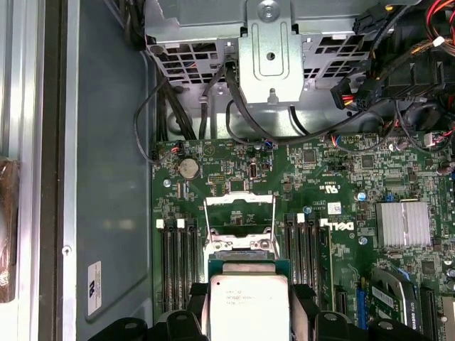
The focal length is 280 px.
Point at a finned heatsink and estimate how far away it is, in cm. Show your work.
Pixel: (403, 223)
Endpoints: (402, 202), (404, 247)
Size in pixels = √((404 − 402)² + (247 − 202)²) = 45 px
Physical size ≈ 4.3 cm
Depth = focal length × physical size ÷ size in pixels = 280 × 4.3 ÷ 45 = 26.8 cm
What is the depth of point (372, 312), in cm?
24.9
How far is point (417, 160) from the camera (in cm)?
28.0
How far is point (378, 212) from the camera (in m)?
0.272
